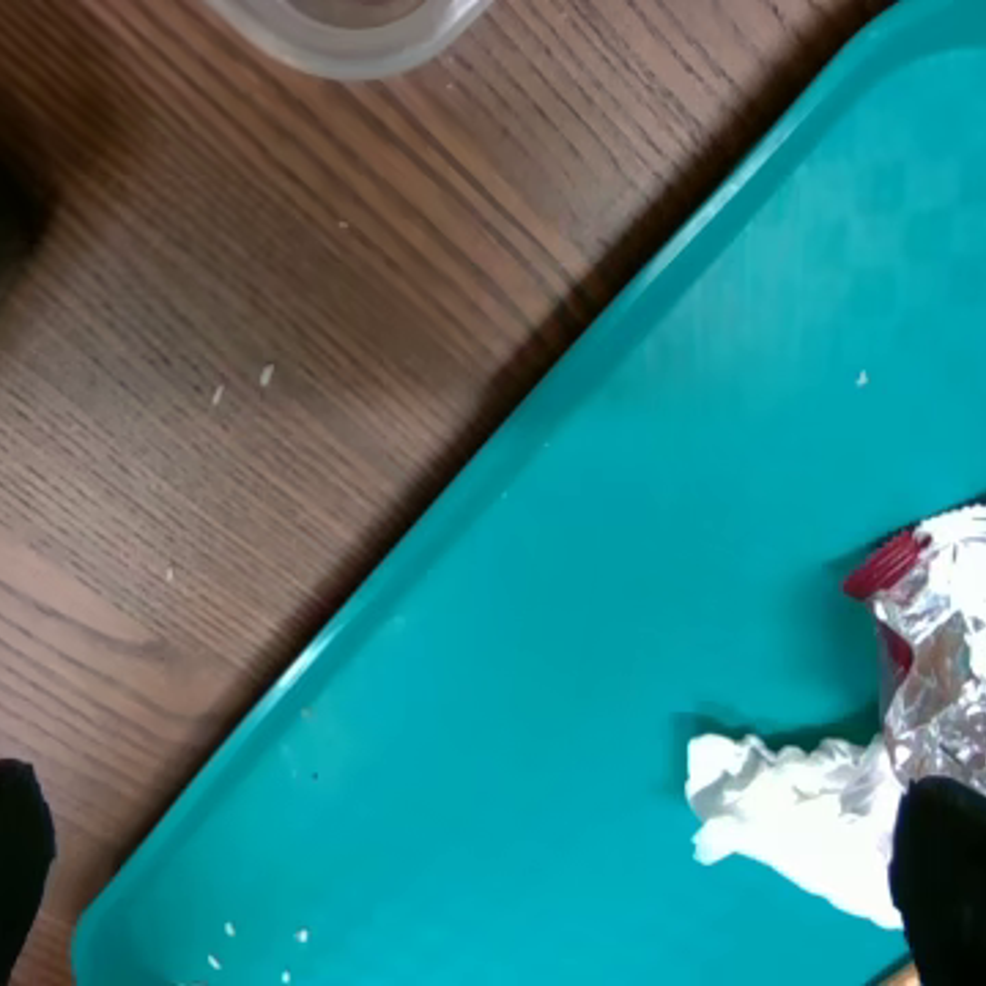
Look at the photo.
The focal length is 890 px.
How big is the sideways gap from the hand to the teal tray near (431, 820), and which way, in m?
Answer:
0.014 m to the left
Where along the depth axis is the teal tray, counting from the camera?
(1) 0.292 m
(2) 0.111 m
(3) 0.180 m
(4) 0.068 m
Answer:
(1) 0.292 m
